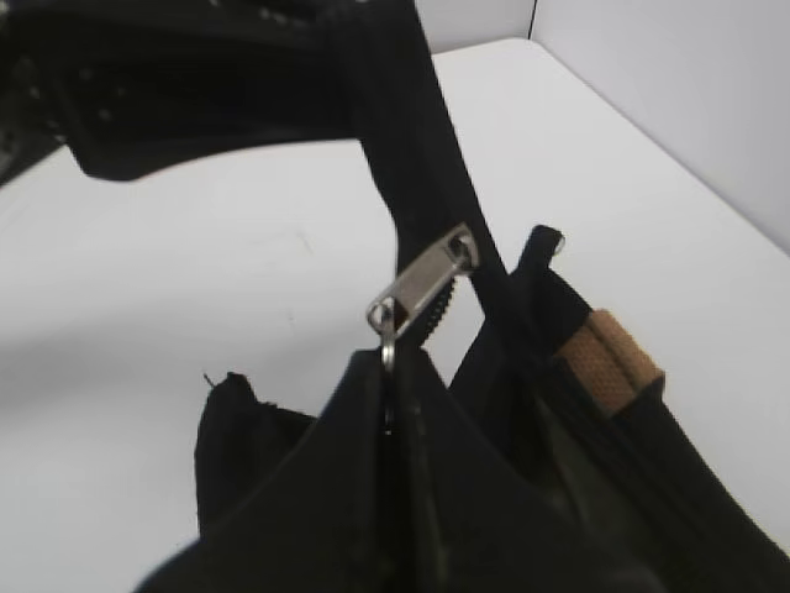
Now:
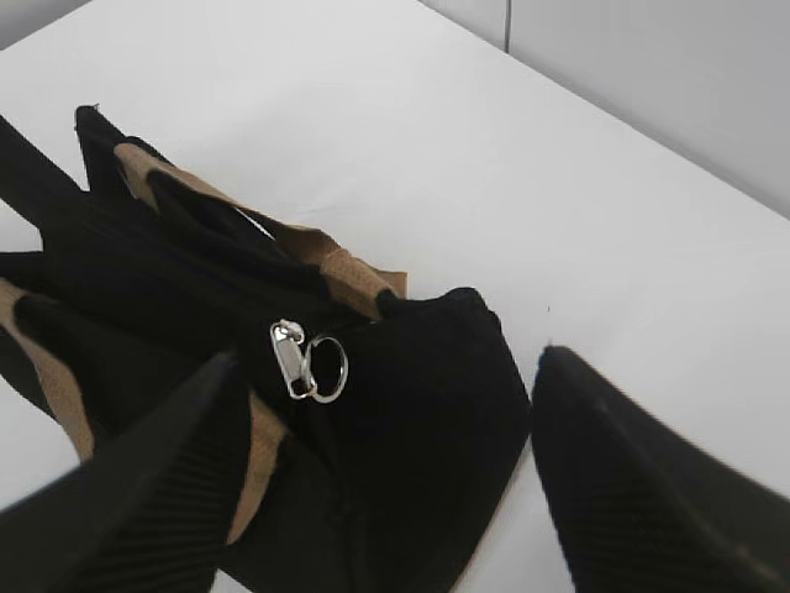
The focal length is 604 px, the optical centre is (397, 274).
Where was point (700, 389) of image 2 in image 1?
out of view
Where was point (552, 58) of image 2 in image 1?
out of view
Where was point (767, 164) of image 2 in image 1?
out of view
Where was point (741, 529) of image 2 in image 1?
on the gripper
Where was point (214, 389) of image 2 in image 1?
on the gripper
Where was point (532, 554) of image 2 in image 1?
out of view
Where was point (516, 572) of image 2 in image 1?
out of view
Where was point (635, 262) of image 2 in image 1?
out of view
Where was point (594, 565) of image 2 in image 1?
on the gripper
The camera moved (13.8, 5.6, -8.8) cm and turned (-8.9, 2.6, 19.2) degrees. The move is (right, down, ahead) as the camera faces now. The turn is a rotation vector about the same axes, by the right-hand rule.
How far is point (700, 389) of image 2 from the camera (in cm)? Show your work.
Same point in image 1: out of view, so can't triangulate
Depth ≈ 35.5 cm
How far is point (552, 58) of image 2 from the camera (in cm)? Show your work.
Same point in image 1: out of view, so can't triangulate
Depth ≈ 48.9 cm
